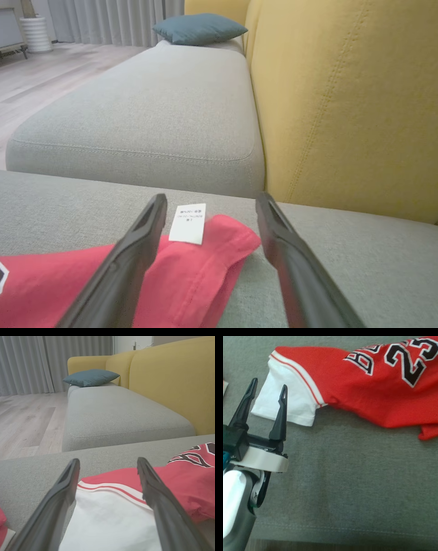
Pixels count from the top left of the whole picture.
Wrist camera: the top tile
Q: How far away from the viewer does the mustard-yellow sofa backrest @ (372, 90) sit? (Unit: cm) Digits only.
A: 28.2
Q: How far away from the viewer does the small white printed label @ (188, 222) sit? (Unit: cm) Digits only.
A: 17.0
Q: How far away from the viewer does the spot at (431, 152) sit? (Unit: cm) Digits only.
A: 31.1
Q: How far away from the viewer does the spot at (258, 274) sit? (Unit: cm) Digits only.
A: 19.2
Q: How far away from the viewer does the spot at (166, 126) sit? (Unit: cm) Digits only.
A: 46.7
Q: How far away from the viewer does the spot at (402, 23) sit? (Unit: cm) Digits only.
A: 24.6
